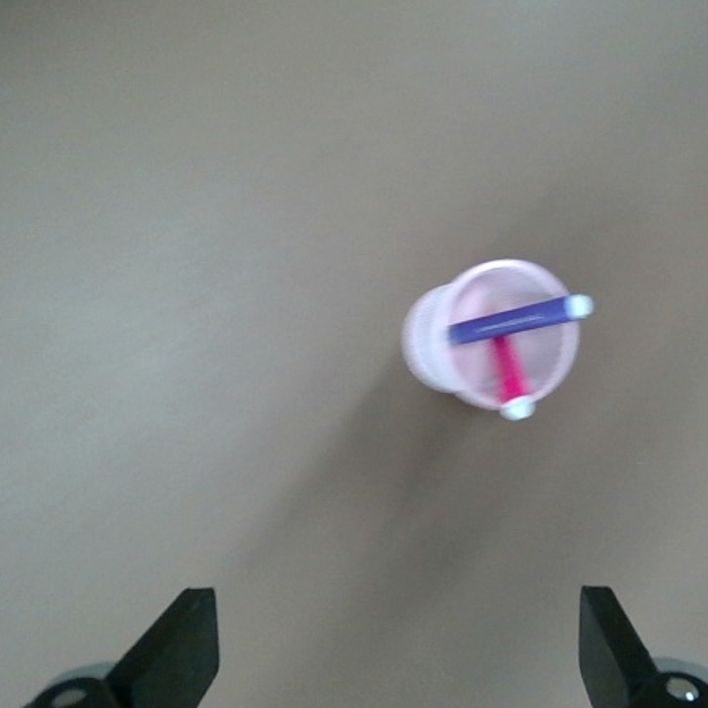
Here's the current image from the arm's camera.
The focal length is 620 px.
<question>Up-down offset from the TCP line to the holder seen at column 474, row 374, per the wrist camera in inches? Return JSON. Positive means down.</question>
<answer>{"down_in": -1.5}</answer>
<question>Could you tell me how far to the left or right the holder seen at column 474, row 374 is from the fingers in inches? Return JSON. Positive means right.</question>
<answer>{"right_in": 1.3}</answer>
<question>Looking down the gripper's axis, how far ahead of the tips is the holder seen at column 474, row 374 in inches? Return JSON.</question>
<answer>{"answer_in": 9.2}</answer>
